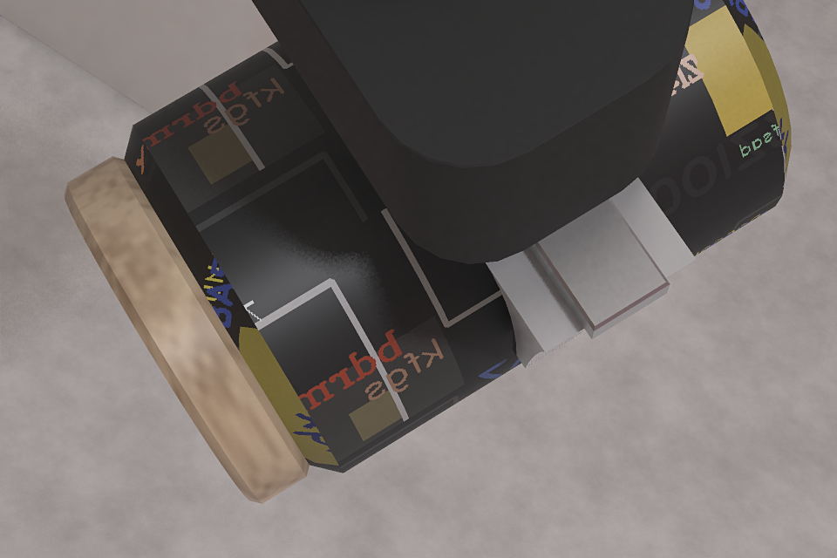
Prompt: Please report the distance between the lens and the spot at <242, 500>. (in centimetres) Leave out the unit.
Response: 158.0

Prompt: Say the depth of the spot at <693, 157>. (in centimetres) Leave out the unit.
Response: 32.2

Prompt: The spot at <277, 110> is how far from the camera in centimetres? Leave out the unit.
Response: 31.7

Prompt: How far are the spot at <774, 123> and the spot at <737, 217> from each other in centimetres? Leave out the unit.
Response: 2.5

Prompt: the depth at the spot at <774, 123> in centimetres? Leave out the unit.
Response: 32.6

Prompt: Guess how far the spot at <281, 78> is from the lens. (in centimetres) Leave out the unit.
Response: 32.3

